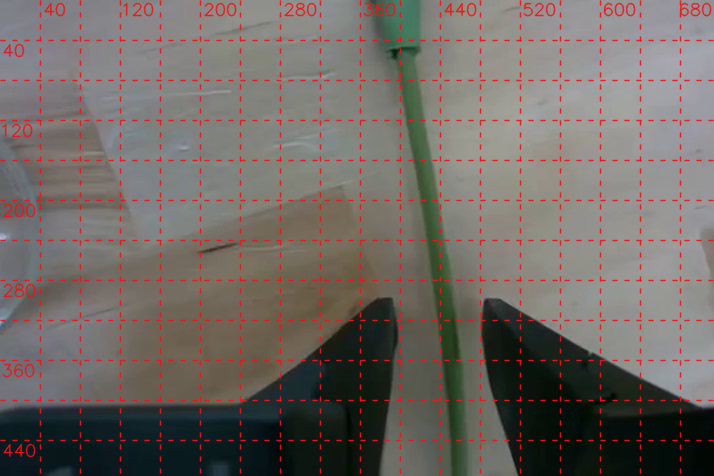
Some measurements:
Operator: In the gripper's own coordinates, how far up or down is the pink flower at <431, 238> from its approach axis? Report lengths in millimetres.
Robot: up 20
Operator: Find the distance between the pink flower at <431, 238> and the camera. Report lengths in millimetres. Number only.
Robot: 105
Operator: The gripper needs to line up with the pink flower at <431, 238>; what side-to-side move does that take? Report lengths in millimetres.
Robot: left 2
